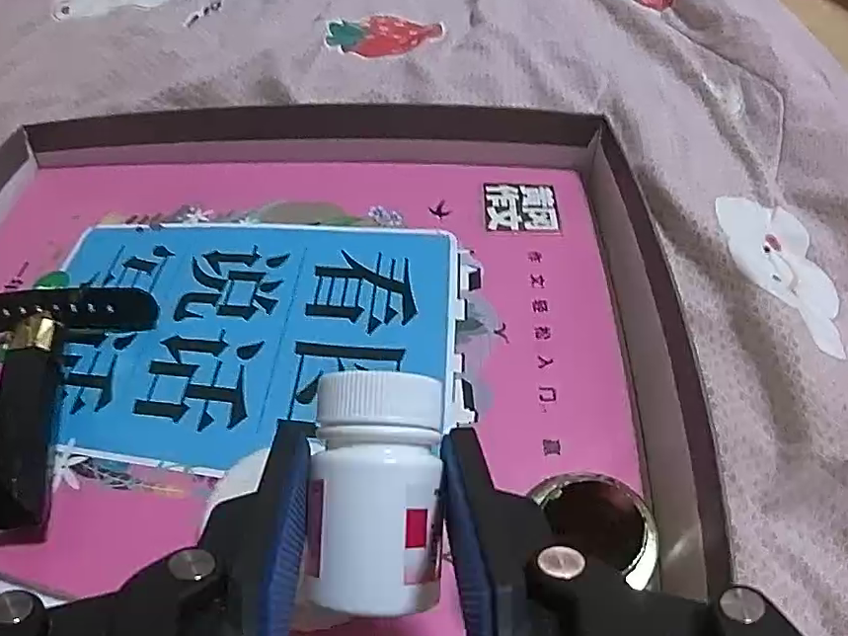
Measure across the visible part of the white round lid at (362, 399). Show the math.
Real span ~ 2.4 cm
Edges: (317, 397), (443, 403)
Apparent span = sqrt((443 - 317)**2 + (403 - 397)**2) = 126 px
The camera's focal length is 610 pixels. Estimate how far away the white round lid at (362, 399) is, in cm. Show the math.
Depth = focal length * real span / apparent span = 610 * 2.4 / 126 = 11.6 cm
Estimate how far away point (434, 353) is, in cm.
20.1
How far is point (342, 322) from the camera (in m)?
0.21
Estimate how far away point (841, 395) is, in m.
0.17
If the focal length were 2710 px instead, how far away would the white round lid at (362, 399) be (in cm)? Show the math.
Depth = focal length * real span / apparent span = 2710 * 2.4 / 126 = 51.6 cm
